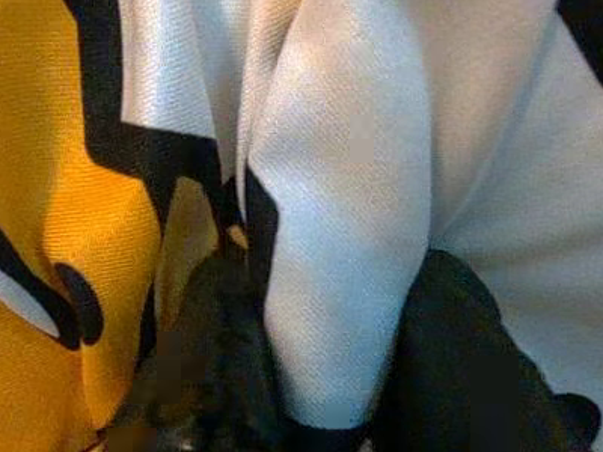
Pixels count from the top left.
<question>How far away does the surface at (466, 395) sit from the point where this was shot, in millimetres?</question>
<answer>Roughly 61 millimetres.</answer>
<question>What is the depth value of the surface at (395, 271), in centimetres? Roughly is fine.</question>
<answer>Roughly 7 centimetres.</answer>
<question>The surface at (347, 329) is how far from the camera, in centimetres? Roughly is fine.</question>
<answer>Roughly 7 centimetres.</answer>
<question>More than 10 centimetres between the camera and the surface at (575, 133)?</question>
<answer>No.</answer>
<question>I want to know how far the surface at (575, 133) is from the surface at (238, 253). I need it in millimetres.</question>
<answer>Roughly 47 millimetres.</answer>
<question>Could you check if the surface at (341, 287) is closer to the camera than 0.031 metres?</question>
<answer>No.</answer>
